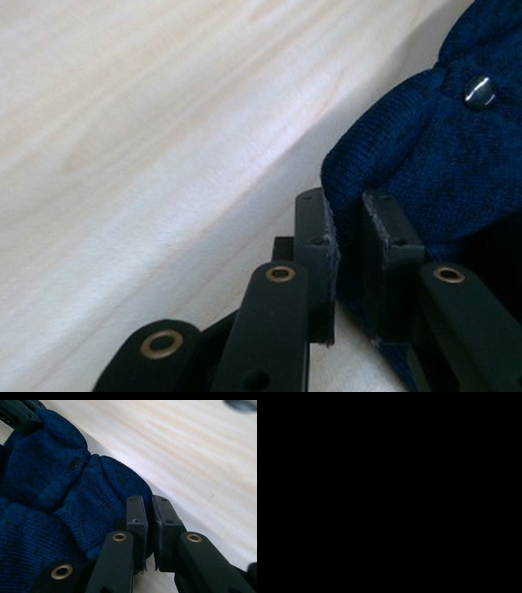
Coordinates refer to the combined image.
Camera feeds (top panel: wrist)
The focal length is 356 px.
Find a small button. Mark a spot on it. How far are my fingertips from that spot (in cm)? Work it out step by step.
Where the fingertips would meet: at (341, 219), depth ≈ 11.4 cm
Small button: at (480, 90), depth ≈ 11.3 cm
Forward = object depth − fingertip depth = 11.3 − 11.4 = -0.1 cm
Right of the fingertips ≈ 4.5 cm
Down from the fingertips ≈ -4.1 cm
Total distance = √(forward² + right² + down²) = √((-0.1)² + 4.5² + (-4.1)²) = 6.1 cm
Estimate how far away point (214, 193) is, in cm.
13.5
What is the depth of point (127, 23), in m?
0.153
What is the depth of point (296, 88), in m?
0.155
